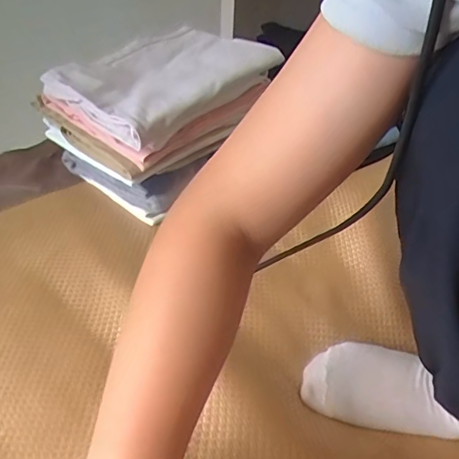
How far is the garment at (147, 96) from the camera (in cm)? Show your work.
Endpoints: (40, 78), (283, 55)
True size ≈ 31.0 cm
Size in pixels = √((283 - 40)² + (78 - 55)²) = 244 px
Focal length ≈ 460 px
Depth = focal length × true size / size in pixels = 460 × 31.0 / 244 = 58.4 cm
